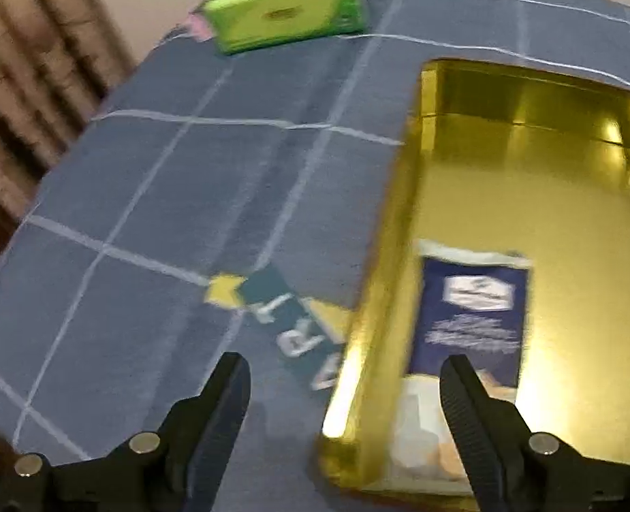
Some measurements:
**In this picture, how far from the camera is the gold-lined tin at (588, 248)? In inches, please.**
8in

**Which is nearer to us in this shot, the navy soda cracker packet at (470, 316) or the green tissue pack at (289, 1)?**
the navy soda cracker packet

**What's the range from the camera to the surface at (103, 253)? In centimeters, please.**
27cm

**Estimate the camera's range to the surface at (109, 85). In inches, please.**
29in

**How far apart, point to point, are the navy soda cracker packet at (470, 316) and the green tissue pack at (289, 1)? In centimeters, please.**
29cm

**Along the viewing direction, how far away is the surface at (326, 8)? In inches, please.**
12in

